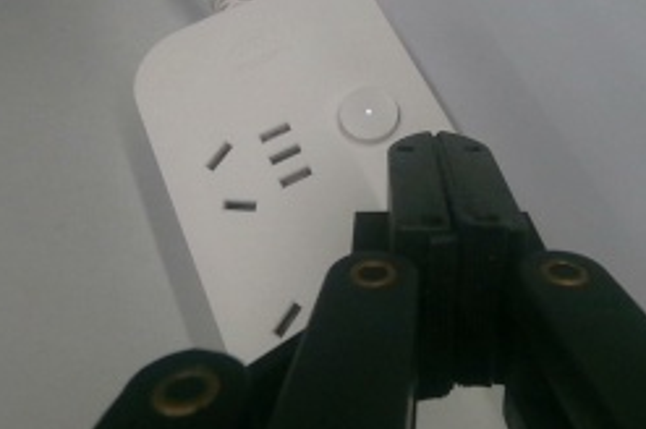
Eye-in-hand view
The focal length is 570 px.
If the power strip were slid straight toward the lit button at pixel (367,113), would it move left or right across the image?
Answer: Right
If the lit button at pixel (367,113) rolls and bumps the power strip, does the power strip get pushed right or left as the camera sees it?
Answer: Left
